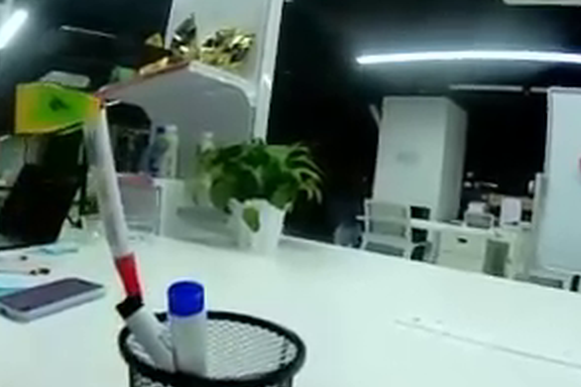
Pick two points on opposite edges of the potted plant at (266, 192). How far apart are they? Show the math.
Physical size ≈ 31.0 cm
Edge pixels: (218, 206), (319, 177)
Size in pixels = √((319 − 218)² + (206 − 177)²) = 105 px
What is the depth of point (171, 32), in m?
1.78
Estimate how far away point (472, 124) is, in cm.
584.5
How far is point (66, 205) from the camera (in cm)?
90.0
